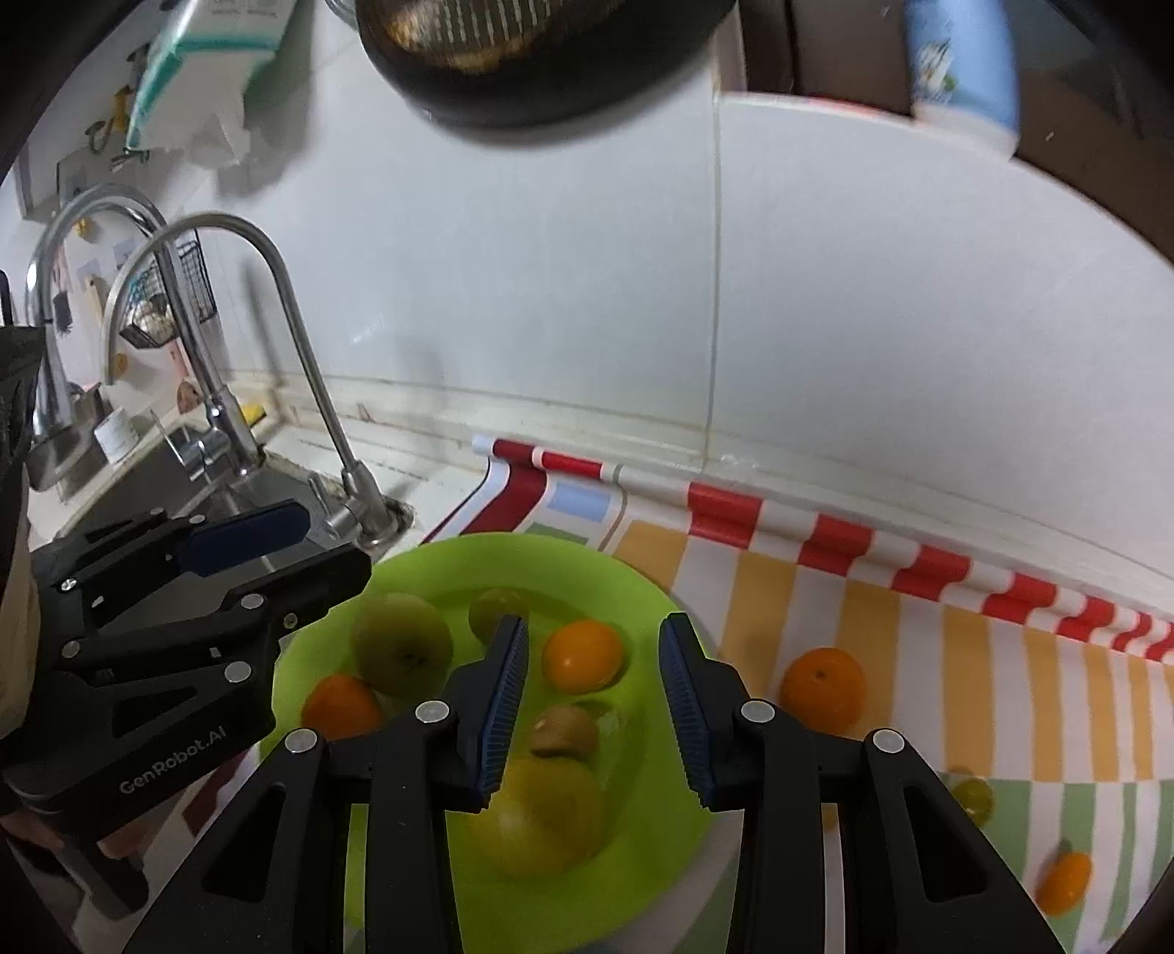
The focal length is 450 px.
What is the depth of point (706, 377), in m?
0.233
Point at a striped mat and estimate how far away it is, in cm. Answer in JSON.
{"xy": [954, 660], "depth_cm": 18.2}
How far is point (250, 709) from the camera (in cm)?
7.1
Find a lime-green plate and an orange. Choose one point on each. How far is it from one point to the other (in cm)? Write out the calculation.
Lime-green plate: at (646, 595), depth: about 22.1 cm
Orange: at (582, 654), depth: about 18.4 cm
Gap across the image: about 3.6 cm
Depth gap = 22.1 - 18.4 = 3.7 cm
Straight-line distance = sqrt(gap across the image^2 + depth gap^2) = sqrt(3.6^2 + 3.7^2) = 5.2 cm
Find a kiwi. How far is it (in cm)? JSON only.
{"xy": [563, 730], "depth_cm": 16.0}
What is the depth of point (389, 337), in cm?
32.1
